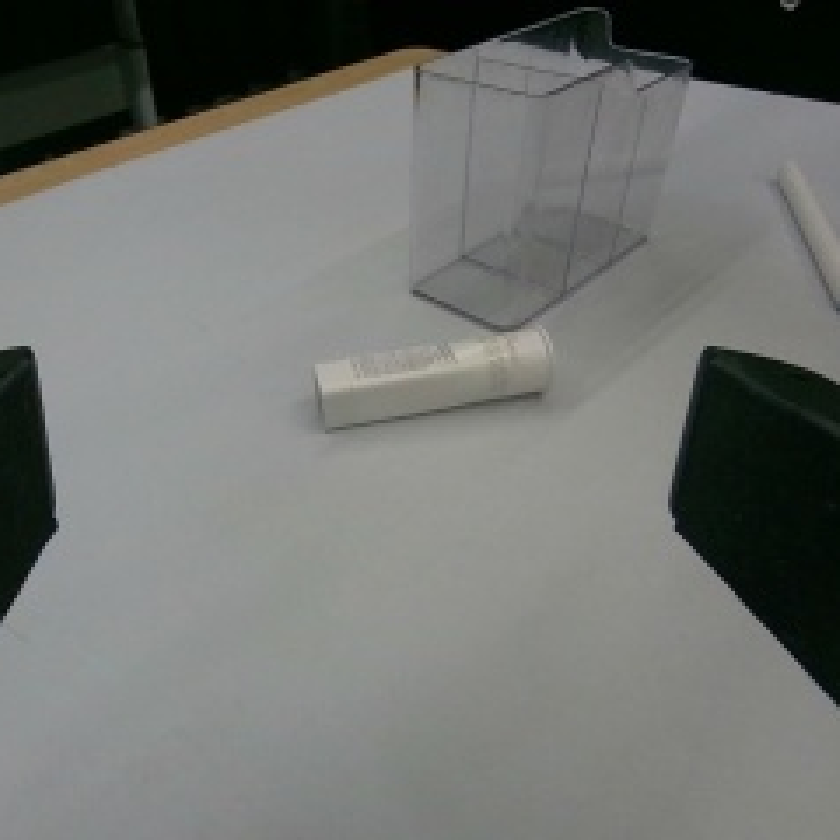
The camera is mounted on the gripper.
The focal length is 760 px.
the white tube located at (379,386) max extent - 8.9 cm
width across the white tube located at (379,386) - 2.4 cm
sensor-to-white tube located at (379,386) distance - 28.0 cm
